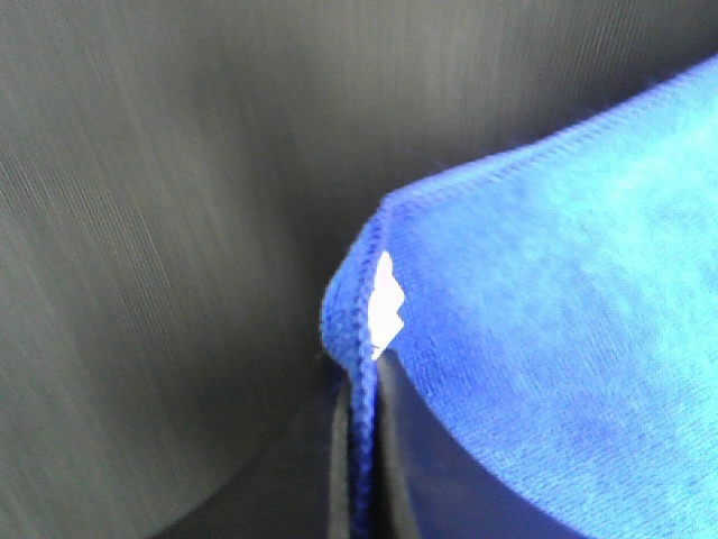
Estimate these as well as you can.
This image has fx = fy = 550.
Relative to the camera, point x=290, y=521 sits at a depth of 0.061 meters.
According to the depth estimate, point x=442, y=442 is 0.082 meters from the camera.
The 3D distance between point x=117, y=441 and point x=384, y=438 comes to 0.133 meters.
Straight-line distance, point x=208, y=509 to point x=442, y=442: 0.035 meters.
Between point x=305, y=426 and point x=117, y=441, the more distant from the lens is point x=117, y=441.
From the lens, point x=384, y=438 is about 0.084 meters away.
